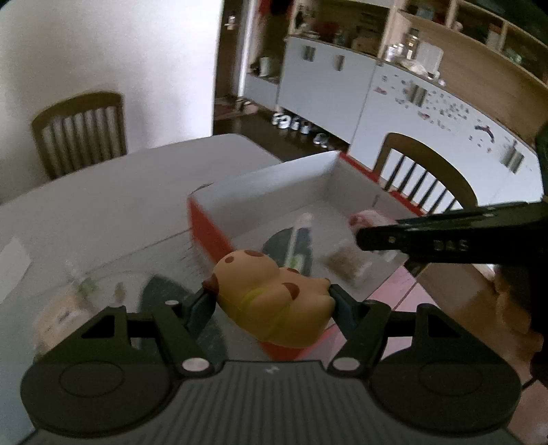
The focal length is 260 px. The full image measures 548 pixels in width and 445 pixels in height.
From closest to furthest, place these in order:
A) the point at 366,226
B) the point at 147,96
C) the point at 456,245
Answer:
the point at 456,245 < the point at 366,226 < the point at 147,96

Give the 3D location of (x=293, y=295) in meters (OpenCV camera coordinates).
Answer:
(0.011, 0.034, 0.127)

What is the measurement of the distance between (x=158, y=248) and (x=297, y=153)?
6.556ft

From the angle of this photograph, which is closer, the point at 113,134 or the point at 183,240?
the point at 183,240

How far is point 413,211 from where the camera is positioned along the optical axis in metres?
0.352

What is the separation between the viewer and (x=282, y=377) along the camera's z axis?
56mm

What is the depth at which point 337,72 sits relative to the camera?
1.827 m

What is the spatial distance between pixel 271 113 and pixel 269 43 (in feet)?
3.002

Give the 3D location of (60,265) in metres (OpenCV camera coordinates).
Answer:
(-0.332, 0.059, 0.297)

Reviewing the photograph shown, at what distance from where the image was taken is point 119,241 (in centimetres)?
35.5

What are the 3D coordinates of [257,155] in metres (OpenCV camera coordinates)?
(-0.036, -0.171, 0.589)

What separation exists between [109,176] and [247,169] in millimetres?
304

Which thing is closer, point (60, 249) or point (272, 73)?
point (60, 249)

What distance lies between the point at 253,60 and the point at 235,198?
118.35 inches

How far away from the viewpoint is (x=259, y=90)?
2644 millimetres

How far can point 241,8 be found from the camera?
2.127 metres

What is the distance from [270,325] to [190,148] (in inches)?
21.45

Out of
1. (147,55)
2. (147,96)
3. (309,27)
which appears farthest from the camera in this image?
(309,27)

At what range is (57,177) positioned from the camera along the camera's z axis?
0.882 m

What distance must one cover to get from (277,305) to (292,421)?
83mm

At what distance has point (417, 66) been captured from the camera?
4.544 ft

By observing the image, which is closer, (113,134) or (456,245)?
(456,245)

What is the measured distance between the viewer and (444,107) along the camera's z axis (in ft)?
4.278
